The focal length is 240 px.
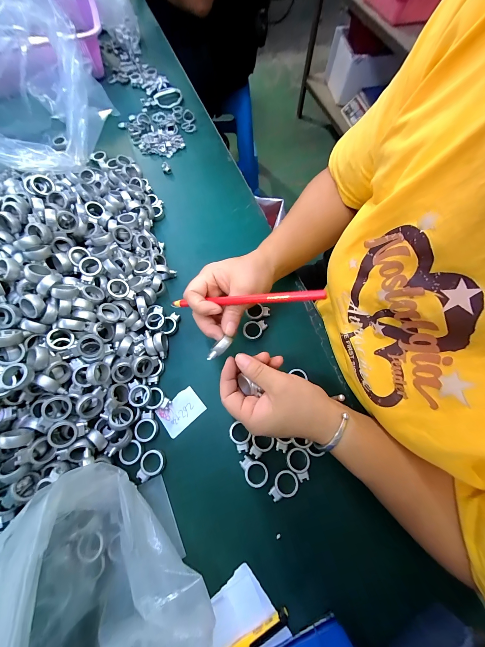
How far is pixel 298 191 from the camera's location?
141.9cm

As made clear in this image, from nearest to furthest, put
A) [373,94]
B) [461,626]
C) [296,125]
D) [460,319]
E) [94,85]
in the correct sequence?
[460,319]
[461,626]
[94,85]
[373,94]
[296,125]

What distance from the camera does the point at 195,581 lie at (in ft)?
0.635

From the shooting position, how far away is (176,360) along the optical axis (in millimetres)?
325

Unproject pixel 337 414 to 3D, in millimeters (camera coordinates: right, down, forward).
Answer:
(87, 83, 223)

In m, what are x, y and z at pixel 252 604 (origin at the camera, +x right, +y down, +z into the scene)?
(0.009, 0.273, 0.237)

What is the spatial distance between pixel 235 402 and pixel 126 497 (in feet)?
0.440

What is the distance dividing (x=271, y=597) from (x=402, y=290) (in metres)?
0.316

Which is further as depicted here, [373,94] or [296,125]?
[296,125]

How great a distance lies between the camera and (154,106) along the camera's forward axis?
0.510 m

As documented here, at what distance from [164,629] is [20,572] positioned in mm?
103

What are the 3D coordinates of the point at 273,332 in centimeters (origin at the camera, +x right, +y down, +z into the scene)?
(4.4, 1.2, 33.9)

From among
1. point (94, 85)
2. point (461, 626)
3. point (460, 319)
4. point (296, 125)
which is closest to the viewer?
point (460, 319)

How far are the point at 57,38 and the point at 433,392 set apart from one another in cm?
62.7

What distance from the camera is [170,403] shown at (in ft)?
1.005

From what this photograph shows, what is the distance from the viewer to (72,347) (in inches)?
10.79

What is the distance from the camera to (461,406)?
161 mm

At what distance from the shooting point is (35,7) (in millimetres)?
343

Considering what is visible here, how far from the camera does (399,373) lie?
20.7cm

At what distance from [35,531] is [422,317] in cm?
32.4

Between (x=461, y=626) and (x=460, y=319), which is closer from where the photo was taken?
(x=460, y=319)

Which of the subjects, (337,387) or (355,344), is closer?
(355,344)

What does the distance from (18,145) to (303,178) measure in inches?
57.01
